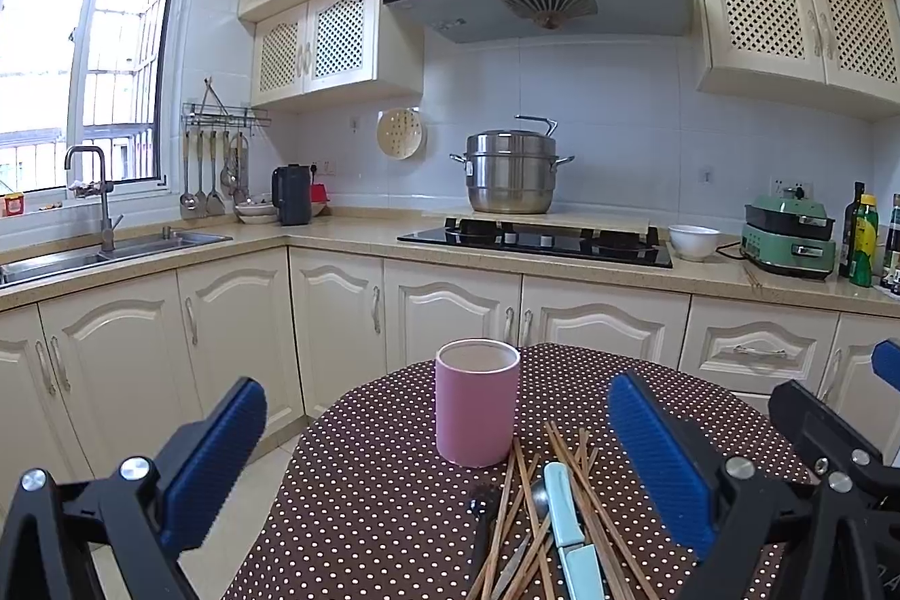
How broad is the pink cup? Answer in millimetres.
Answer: 79 mm
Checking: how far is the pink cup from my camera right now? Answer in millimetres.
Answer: 364 mm
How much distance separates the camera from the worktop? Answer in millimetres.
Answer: 275 mm
